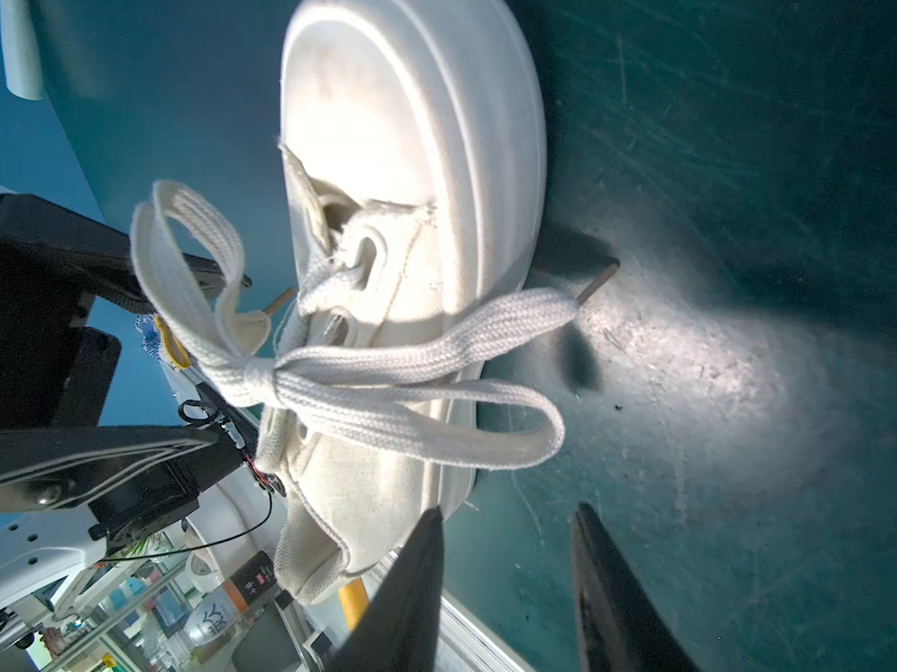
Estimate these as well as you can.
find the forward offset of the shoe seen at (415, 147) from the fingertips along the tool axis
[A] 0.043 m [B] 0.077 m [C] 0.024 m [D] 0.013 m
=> A
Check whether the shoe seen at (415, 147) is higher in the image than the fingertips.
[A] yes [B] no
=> A
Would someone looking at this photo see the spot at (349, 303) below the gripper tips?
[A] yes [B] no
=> B
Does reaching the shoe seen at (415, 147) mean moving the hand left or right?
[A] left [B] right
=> A
